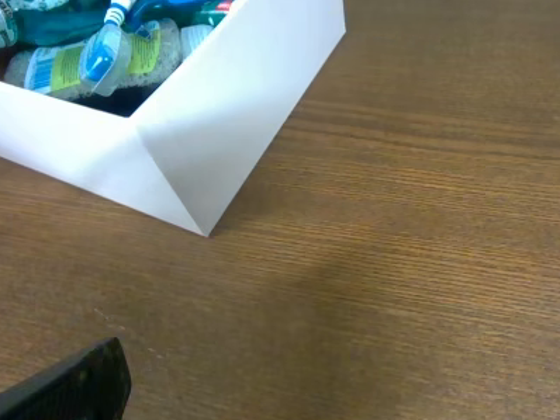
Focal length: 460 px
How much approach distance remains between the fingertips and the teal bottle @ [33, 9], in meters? Approx. 0.205 meters
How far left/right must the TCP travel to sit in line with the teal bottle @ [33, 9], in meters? 0.180 meters left
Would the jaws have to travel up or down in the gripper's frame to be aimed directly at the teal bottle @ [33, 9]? Up
